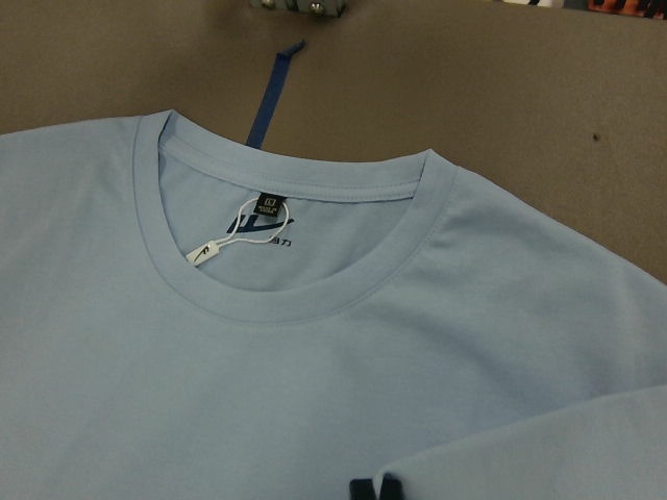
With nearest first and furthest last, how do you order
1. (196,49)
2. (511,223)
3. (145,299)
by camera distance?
1. (511,223)
2. (145,299)
3. (196,49)

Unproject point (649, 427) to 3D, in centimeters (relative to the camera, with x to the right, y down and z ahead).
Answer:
(13.4, 7.6, 20.4)

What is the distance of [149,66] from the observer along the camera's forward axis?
1.042ft

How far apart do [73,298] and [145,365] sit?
62 mm

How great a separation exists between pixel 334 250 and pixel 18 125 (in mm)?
235

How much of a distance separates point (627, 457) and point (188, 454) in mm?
201

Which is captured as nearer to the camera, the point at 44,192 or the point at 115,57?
the point at 44,192

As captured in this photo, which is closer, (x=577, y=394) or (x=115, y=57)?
(x=577, y=394)

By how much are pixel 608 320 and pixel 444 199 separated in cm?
9.8

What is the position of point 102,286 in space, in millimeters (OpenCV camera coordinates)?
(-133, 22, 277)

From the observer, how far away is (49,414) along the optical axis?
0.260m

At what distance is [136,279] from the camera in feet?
0.902

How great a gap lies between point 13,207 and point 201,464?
0.200 metres

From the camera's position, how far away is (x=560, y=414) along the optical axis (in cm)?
20.4

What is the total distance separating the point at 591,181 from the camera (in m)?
0.251

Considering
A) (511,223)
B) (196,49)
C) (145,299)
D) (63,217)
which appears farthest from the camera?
(196,49)

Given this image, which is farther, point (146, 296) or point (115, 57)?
point (115, 57)

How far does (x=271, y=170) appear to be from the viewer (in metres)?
0.281

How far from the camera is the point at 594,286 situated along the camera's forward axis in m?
0.235

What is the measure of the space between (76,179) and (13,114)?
0.077 meters

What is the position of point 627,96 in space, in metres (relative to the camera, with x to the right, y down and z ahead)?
(0.159, -0.083, 0.261)

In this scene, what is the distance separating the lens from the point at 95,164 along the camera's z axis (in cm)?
30.2

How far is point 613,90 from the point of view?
0.862ft
